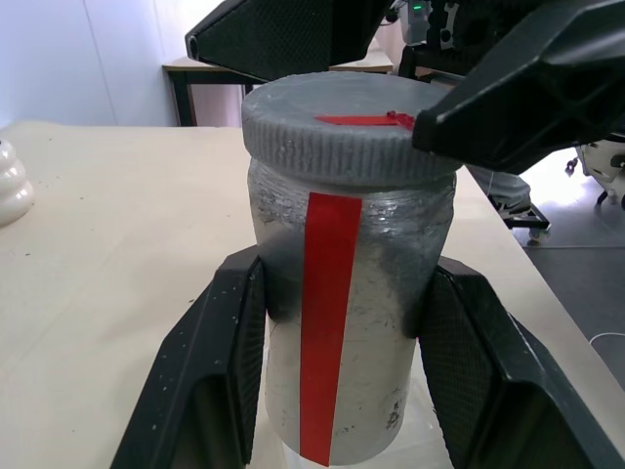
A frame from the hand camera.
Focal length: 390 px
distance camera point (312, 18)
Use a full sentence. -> The distance between the lens and point (312, 18) is 10.5 centimetres.
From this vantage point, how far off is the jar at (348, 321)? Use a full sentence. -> The jar at (348, 321) lies at roughly 7.6 centimetres from the camera.
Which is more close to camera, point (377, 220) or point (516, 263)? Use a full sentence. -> For point (377, 220) versus point (516, 263), closer to the camera is point (377, 220).
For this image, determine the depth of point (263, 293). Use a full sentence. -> The depth of point (263, 293) is 8.4 centimetres.
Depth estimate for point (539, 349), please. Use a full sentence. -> From where the picture was taken, point (539, 349) is about 6.1 centimetres away.
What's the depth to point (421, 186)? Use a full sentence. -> The z-distance from the camera to point (421, 186) is 6.6 centimetres.
